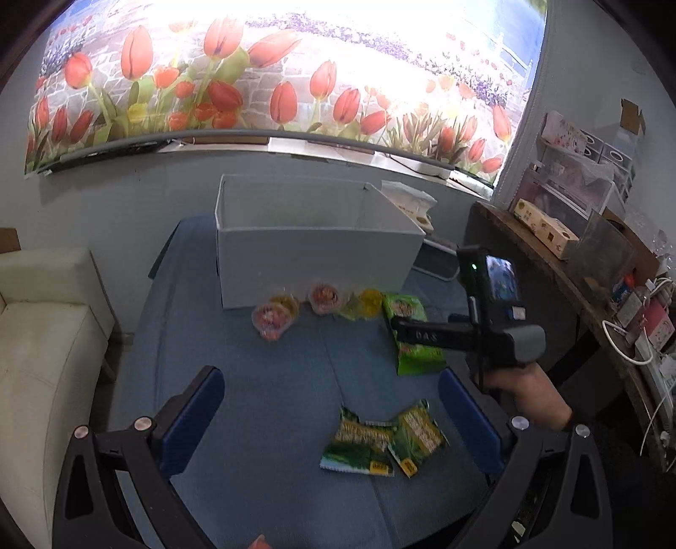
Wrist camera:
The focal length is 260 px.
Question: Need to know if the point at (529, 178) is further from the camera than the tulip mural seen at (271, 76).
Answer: Yes

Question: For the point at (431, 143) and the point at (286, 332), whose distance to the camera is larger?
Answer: The point at (431, 143)

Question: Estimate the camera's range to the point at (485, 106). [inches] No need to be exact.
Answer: ~21 inches

